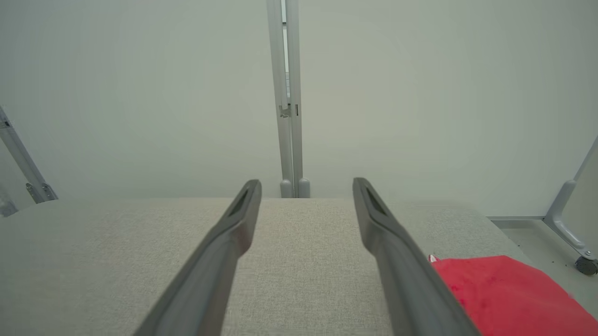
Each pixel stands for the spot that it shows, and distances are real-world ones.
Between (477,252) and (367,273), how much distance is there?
18.9 centimetres

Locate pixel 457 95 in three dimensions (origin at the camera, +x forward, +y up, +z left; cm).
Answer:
(59.0, 19.3, -41.9)

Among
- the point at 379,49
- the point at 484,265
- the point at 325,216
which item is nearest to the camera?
the point at 484,265

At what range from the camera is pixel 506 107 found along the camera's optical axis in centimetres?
59.3

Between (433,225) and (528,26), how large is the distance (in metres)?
0.541

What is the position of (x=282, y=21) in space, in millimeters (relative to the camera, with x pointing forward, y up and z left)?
(524, 341, 36)

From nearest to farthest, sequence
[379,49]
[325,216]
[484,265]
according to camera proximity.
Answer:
[484,265] < [325,216] < [379,49]

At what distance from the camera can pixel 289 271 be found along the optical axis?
321 millimetres

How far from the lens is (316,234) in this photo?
0.382 m

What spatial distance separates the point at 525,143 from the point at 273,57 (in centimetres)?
74.7

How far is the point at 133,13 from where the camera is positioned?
512 millimetres

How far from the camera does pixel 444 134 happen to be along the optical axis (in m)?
0.640

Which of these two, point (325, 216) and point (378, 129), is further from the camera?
point (378, 129)

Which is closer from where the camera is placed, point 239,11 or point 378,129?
point 239,11

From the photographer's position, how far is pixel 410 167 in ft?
2.278

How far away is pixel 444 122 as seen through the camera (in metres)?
0.625

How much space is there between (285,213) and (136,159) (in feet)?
1.901

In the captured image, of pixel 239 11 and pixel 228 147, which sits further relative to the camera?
pixel 228 147

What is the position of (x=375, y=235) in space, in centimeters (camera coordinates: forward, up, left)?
(8.3, -2.4, -2.8)

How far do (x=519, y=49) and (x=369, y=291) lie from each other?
676 millimetres

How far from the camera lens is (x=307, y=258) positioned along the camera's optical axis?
34.0 centimetres

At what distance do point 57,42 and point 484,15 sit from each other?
105.8 cm

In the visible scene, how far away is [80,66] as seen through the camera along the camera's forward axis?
0.583 m
